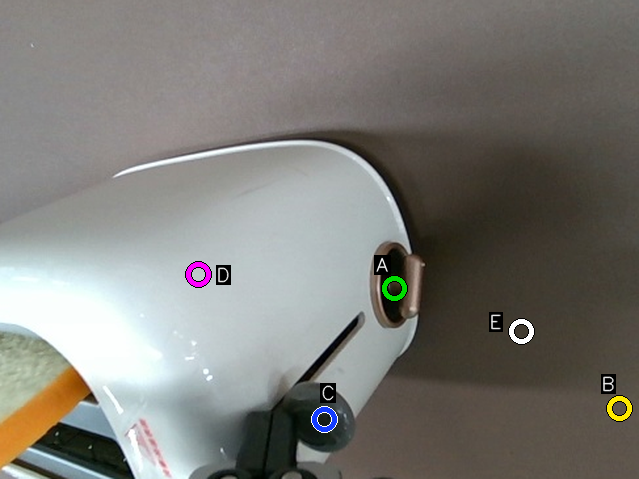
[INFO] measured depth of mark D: 160mm
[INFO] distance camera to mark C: 151mm
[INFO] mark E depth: 256mm
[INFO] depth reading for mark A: 229mm
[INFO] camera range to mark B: 245mm
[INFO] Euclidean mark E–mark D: 174mm
